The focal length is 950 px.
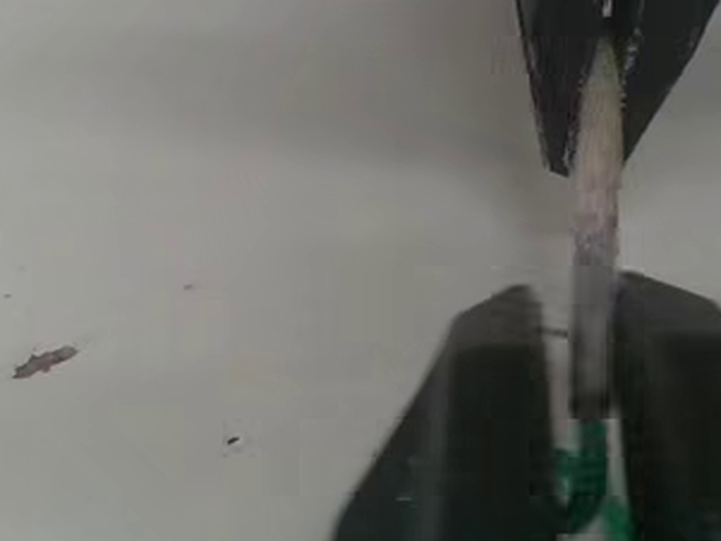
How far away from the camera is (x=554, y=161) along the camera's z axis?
114 millimetres

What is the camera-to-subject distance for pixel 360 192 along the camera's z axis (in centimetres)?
12.6

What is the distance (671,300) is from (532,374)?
1.8 centimetres

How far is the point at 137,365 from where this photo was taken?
4.54 inches

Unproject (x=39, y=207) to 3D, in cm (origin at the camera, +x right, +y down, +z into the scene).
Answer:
(-4.2, -0.9, 13.0)

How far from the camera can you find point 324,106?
135 millimetres

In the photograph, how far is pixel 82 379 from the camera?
0.378 ft

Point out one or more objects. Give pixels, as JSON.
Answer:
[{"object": "lace", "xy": [592, 214]}]

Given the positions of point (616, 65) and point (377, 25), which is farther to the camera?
point (377, 25)

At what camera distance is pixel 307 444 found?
108 mm

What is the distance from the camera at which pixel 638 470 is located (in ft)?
0.23

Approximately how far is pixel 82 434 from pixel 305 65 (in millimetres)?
61

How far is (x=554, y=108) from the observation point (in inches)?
4.14

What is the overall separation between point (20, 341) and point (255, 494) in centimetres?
3.6

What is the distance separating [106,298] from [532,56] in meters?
0.06

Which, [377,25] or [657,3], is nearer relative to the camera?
[657,3]

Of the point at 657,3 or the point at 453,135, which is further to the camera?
the point at 453,135

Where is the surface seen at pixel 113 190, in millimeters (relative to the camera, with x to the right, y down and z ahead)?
(-32, -11, 130)
